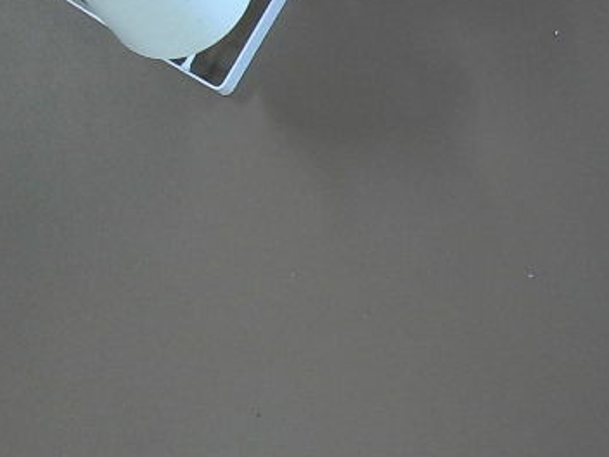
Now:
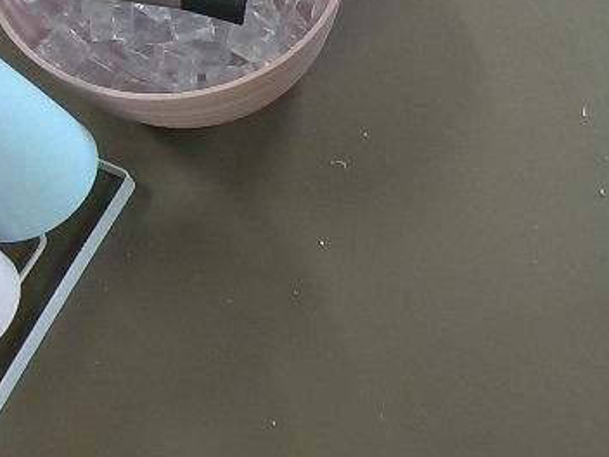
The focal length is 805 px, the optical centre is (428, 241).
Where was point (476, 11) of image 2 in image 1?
out of view
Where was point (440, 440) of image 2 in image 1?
out of view
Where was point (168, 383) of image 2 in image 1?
out of view
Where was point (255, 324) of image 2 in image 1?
out of view
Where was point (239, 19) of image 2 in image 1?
out of view
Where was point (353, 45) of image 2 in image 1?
out of view
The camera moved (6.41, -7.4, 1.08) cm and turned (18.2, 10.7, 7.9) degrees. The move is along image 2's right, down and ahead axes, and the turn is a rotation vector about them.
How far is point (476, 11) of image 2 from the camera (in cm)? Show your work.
Same point in image 1: out of view, so can't triangulate
Depth ~ 53.7 cm
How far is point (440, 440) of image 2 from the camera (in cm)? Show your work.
Same point in image 1: out of view, so can't triangulate
Depth ~ 44.3 cm
